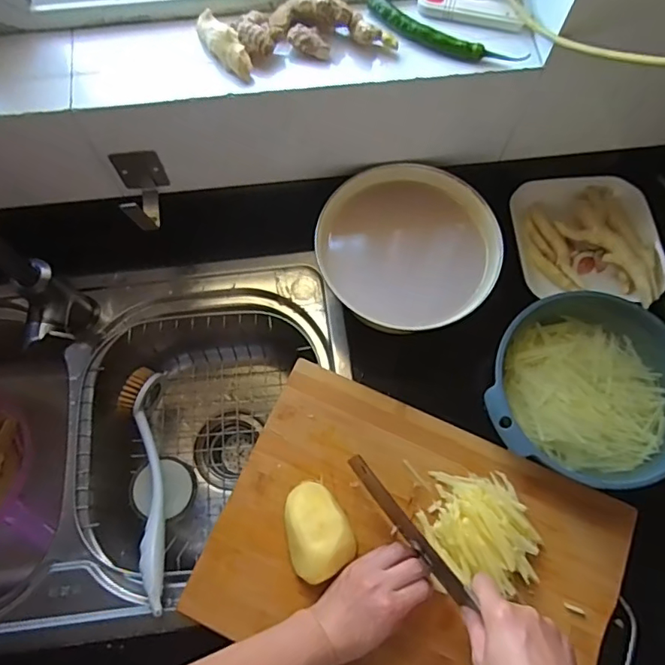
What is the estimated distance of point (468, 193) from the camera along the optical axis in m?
0.59

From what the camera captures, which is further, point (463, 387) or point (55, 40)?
point (463, 387)

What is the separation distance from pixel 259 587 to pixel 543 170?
0.58 m

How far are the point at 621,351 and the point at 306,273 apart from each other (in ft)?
1.26

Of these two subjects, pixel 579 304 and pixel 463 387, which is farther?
pixel 463 387

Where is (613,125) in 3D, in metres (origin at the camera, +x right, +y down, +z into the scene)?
(0.335, -0.248, 0.629)

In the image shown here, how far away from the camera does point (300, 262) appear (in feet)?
2.24

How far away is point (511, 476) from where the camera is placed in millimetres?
579

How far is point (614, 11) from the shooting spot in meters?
0.61

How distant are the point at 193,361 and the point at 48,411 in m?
0.22

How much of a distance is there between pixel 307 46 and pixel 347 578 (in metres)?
0.50

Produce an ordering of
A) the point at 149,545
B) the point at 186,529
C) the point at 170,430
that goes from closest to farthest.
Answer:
the point at 149,545
the point at 186,529
the point at 170,430

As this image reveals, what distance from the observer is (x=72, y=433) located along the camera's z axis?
0.62 m

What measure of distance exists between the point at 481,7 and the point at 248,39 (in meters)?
0.23

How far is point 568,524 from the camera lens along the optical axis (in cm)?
55.6

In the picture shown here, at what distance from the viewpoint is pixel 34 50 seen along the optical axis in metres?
0.50

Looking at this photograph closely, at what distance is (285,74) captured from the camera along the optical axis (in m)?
0.51

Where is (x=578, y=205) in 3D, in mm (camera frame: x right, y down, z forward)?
(315, -163, 678)

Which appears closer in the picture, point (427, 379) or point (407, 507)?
point (407, 507)

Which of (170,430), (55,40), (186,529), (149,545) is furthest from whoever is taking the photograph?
(170,430)

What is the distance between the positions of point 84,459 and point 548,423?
0.53 metres

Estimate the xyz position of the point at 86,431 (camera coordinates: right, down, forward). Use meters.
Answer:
(-0.294, 0.118, 0.628)

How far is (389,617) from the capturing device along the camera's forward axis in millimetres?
473
